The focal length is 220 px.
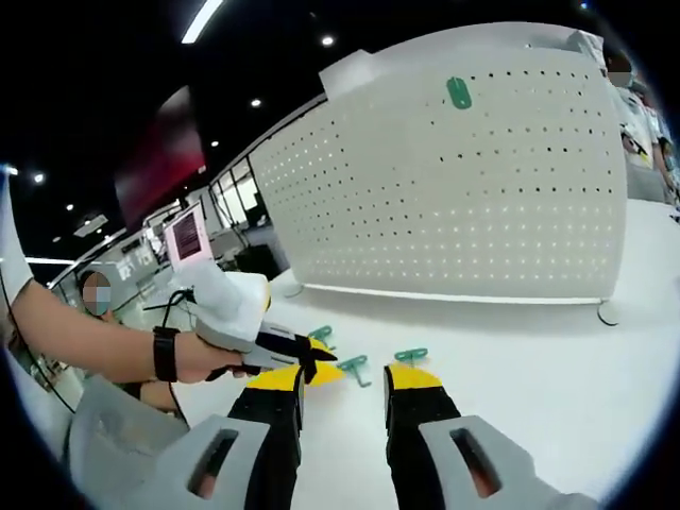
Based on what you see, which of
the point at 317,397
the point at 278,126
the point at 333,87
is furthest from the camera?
the point at 278,126

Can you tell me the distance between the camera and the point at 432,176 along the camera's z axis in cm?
28.1

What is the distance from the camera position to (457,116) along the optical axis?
8.51 inches

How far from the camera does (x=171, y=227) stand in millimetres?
771

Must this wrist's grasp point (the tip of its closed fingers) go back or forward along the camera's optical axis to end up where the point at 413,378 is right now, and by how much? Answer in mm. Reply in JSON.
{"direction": "back", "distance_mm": 42}

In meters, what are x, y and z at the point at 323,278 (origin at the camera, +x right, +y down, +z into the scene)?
(-0.047, 0.038, 0.531)

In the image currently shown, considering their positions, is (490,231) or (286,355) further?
(490,231)

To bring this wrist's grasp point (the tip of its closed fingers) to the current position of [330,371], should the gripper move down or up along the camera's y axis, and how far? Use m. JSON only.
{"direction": "down", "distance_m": 0.075}

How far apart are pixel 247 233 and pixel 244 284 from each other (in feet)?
9.346

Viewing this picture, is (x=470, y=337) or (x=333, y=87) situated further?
(x=333, y=87)

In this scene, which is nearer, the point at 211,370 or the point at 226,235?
the point at 211,370

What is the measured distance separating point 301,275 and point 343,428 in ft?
1.383

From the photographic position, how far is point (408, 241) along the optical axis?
0.356 meters

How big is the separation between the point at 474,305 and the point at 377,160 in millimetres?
278

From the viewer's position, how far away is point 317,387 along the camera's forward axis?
27.6cm

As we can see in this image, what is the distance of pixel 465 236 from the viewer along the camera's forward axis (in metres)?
0.292

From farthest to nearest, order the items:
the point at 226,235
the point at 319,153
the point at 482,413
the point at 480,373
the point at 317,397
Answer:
the point at 226,235
the point at 319,153
the point at 317,397
the point at 480,373
the point at 482,413

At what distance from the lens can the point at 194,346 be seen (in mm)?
183

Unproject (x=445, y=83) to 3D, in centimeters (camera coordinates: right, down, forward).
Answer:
(13.1, -23.1, 19.8)

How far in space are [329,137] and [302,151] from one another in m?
0.071

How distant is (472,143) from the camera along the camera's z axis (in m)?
0.225

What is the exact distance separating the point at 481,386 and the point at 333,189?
0.381 meters

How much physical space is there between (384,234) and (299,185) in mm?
202

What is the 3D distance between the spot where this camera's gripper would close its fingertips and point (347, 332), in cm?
25.3

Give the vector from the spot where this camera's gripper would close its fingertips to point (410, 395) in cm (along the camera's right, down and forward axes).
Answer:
(1.5, -0.3, -5.4)

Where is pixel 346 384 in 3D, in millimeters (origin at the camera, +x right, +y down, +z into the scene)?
(4, 161, 268)

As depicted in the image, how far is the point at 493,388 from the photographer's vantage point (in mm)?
182
